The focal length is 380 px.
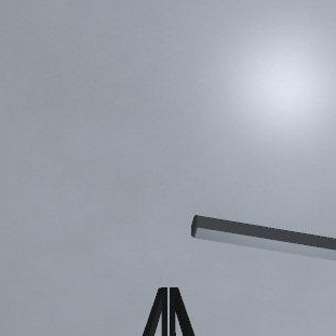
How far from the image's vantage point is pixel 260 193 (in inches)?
5.67

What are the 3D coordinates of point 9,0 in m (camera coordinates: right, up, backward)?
(-0.047, 0.049, -0.113)

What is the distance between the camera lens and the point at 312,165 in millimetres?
139

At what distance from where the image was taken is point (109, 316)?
0.170m

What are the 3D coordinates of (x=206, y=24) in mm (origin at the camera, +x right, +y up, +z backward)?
(12, 44, -117)

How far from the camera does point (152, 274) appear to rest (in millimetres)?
160

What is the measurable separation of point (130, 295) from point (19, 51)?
10.7cm

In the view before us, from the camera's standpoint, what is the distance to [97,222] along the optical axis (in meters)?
0.148

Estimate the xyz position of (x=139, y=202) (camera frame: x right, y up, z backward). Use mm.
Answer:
(-11, -13, -144)

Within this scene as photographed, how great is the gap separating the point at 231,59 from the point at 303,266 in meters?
0.092

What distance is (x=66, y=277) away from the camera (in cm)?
16.0

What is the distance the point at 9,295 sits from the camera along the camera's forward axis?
0.163 meters

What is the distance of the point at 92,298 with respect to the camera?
6.51 inches

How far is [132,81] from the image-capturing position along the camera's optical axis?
0.407ft
